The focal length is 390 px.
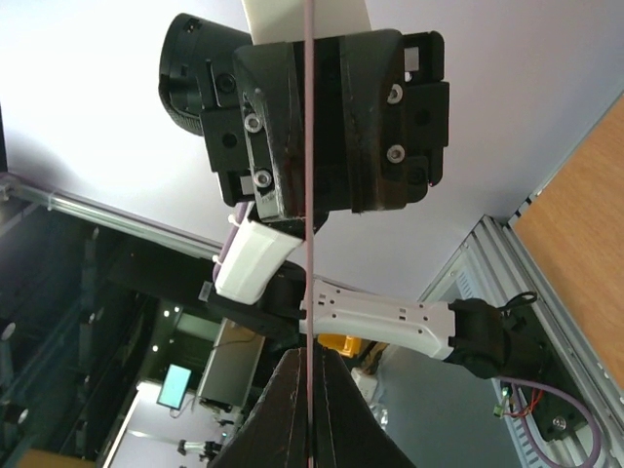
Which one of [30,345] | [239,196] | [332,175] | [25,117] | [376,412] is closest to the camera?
[332,175]

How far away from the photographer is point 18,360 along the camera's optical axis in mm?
3536

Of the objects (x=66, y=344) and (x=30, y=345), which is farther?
(x=66, y=344)

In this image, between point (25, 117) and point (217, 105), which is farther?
point (25, 117)

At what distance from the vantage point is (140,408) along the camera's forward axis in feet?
12.405

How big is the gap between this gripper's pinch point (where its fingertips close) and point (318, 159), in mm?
87

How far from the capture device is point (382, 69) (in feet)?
0.388

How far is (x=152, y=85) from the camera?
0.616 meters

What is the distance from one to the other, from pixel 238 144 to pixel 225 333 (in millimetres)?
866

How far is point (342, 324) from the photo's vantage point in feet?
1.594

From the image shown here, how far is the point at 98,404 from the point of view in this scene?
4.210 meters

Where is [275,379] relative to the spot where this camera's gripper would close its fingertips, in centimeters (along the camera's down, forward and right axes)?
(-0.5, -2.1, -0.7)

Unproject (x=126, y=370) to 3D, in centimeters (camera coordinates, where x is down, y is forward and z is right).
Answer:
(158.0, 433.0, -208.2)

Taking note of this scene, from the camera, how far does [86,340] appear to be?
14.608ft

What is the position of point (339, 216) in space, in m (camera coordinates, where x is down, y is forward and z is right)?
(-0.029, 0.784, 0.062)

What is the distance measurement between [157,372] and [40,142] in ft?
12.967

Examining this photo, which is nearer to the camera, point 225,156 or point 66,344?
point 225,156

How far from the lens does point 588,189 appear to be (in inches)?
21.51

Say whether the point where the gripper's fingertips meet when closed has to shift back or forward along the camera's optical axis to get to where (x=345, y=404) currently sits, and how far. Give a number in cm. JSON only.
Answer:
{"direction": "back", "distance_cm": 3.0}

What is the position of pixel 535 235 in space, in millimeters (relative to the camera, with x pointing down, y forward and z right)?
(7, 615, 367)

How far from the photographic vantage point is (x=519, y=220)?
66.5cm

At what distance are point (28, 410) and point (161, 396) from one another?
57.03 inches

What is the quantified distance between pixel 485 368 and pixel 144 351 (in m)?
4.593

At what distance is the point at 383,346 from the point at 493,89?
65.6 centimetres

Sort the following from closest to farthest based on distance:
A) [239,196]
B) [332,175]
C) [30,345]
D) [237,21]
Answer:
1. [332,175]
2. [239,196]
3. [237,21]
4. [30,345]

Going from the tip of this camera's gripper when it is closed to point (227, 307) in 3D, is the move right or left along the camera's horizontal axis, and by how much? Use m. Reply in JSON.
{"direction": "left", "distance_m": 0.099}

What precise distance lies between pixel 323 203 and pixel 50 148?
734 millimetres
